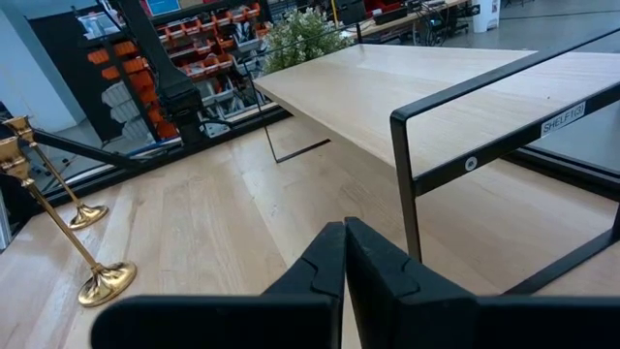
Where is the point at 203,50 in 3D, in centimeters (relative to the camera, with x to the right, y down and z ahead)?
(-79.7, -93.5, 231.2)

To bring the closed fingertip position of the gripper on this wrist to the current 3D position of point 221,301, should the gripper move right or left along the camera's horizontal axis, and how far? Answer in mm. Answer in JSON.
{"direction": "left", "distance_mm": 20}

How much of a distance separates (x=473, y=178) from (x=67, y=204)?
76.1cm

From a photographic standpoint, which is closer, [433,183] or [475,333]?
[475,333]

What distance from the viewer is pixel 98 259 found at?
43.3cm

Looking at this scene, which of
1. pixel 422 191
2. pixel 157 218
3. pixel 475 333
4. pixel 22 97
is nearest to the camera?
pixel 475 333

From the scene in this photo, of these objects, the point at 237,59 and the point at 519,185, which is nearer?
the point at 519,185

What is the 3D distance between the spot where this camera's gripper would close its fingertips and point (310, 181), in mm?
359

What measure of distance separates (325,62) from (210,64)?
218.1 centimetres

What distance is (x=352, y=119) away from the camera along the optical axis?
22.7 cm

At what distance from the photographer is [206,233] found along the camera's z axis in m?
0.421

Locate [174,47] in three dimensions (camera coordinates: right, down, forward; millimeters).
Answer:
(-986, -931, 2246)

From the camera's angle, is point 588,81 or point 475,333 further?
point 588,81

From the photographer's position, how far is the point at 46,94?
3.254 meters

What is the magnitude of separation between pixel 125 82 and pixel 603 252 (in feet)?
9.422

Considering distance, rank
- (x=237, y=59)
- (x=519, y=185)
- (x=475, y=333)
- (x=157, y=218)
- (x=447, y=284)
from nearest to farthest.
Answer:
(x=475, y=333), (x=447, y=284), (x=519, y=185), (x=157, y=218), (x=237, y=59)

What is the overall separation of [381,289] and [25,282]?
1.849 ft

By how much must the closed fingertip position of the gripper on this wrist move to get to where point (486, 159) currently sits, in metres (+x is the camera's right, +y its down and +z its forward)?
(0.075, -0.027, 0.042)

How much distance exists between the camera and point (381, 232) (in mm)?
333

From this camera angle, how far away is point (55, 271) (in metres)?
0.434

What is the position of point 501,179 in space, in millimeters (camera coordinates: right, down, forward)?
(220, 4, 358)

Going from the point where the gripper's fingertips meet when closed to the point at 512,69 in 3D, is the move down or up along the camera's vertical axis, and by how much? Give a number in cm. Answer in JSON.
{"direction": "up", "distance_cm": 6.8}

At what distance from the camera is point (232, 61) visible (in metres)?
2.391

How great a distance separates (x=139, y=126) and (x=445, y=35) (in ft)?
10.457

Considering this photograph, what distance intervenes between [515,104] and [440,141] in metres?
0.058

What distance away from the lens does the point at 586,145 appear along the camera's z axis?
35.4 cm

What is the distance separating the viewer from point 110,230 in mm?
500
